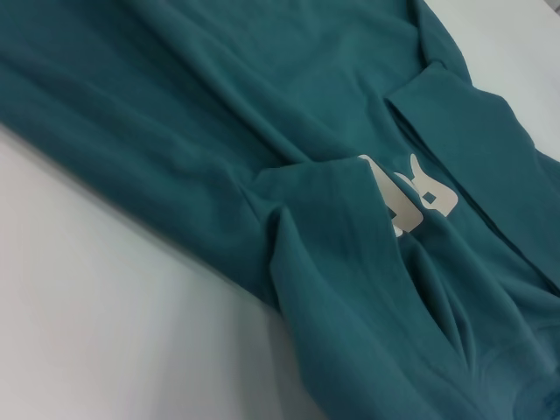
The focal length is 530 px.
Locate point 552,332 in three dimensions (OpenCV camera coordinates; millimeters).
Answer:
(171, 73, 331)

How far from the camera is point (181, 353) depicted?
0.225 metres

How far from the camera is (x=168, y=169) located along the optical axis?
0.875ft

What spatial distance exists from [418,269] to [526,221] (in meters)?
0.127

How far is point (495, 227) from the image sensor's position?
368 mm

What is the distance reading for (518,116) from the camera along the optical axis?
48.7cm

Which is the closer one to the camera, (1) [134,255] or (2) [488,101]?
(1) [134,255]

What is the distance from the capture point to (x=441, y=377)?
0.261 m

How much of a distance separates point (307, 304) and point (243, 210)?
6.3cm

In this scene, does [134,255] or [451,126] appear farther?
[451,126]

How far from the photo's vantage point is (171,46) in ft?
0.982

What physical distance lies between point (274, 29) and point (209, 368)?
252 mm

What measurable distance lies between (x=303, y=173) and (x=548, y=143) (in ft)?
0.997

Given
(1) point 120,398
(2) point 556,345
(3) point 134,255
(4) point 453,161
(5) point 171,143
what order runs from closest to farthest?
(1) point 120,398 < (3) point 134,255 < (5) point 171,143 < (2) point 556,345 < (4) point 453,161

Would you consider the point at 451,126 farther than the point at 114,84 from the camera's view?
Yes

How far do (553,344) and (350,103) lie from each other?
0.657ft

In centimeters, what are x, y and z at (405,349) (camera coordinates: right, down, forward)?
(6.5, 6.7, 26.5)

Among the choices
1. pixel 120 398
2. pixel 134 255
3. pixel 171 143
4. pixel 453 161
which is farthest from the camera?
pixel 453 161

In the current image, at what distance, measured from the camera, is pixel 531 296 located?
1.083 feet

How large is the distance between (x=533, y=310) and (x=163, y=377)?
0.767ft

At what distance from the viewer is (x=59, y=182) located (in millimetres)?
243

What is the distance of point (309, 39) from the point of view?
15.52 inches

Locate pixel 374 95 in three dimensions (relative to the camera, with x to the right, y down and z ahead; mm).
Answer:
(74, -87, 391)
